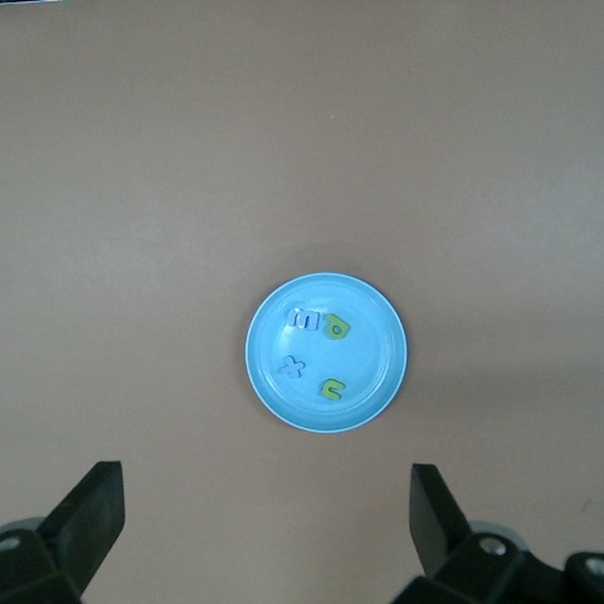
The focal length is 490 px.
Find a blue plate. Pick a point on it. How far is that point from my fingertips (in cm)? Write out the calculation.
Where the fingertips would meet: pixel (266, 491), depth ≈ 16.4 cm
Blue plate: pixel (268, 378), depth ≈ 62.2 cm
Forward = object depth - fingertip depth = 62.2 - 16.4 = 45.8 cm
Right of the fingertips ≈ -2.6 cm
Down from the fingertips ≈ 2.8 cm
Distance = √(forward² + right² + down²) = √(45.8² + (-2.6)² + 2.8²) = 46.0 cm
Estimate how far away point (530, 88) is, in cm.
61.1
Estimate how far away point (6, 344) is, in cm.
63.9
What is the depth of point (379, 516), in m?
0.638
